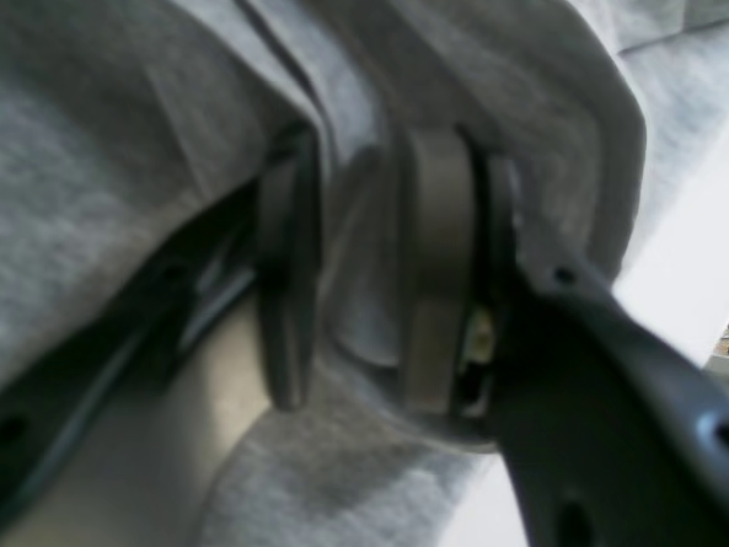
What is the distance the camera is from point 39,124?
0.343ft

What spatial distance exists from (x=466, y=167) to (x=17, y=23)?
2.93 inches

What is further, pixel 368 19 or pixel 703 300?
pixel 703 300

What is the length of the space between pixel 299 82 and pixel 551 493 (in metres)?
0.07

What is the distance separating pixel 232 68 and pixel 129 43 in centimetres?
1.7

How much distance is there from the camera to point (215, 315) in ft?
0.27

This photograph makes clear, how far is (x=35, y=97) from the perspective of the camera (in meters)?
0.10

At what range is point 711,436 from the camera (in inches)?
2.48

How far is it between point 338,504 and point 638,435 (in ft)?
0.26

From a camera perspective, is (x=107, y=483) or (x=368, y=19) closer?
(x=107, y=483)

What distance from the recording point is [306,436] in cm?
12.7

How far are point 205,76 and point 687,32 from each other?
141 millimetres

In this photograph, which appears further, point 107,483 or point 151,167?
point 151,167

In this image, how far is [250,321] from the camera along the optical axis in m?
0.09

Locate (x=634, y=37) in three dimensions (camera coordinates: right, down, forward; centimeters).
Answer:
(7.2, -6.3, 17.1)

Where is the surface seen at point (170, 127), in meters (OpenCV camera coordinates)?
(-0.032, -0.024, 0.109)

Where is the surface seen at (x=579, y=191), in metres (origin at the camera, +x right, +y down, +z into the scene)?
(0.040, -0.016, 0.124)

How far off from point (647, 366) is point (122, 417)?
0.05 m

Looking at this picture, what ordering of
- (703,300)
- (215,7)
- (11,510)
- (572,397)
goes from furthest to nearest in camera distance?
(703,300), (215,7), (572,397), (11,510)

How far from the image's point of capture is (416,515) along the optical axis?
13.6 cm

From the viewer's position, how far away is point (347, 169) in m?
0.11

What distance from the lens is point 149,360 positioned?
7.4 cm

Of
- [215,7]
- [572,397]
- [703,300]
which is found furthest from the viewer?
[703,300]
